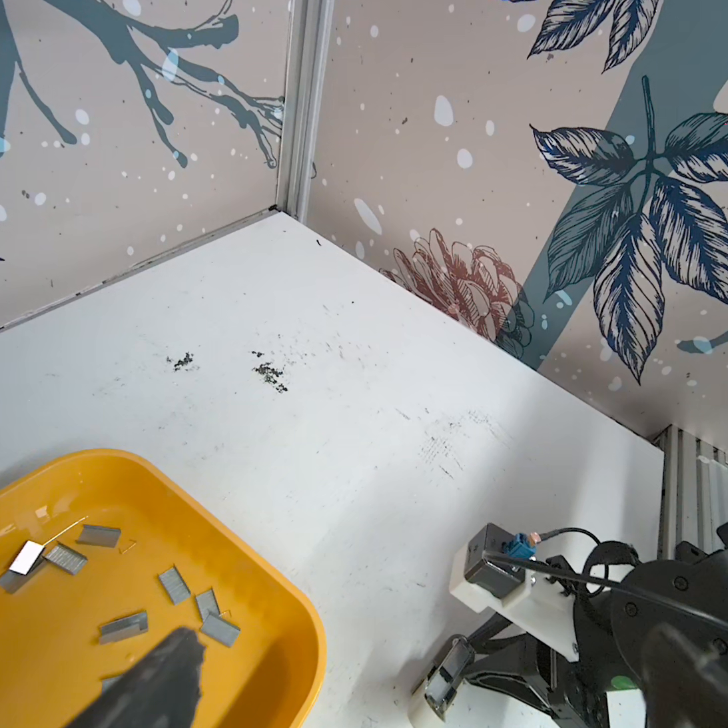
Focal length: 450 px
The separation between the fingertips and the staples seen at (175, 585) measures 33.2cm.
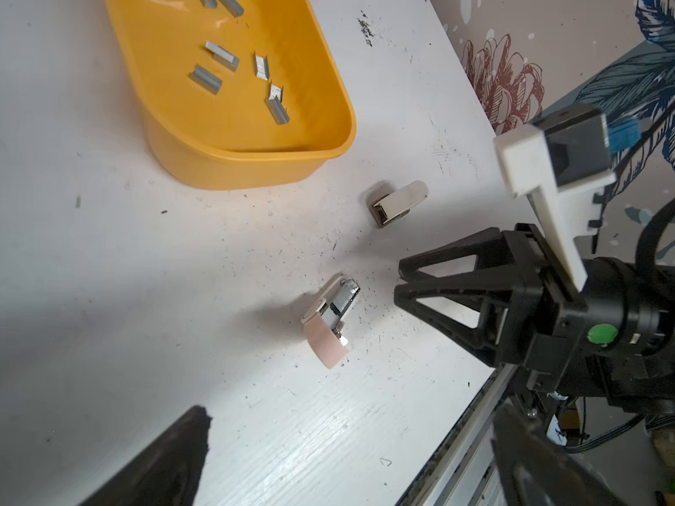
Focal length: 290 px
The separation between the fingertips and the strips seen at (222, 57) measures 30.4cm.
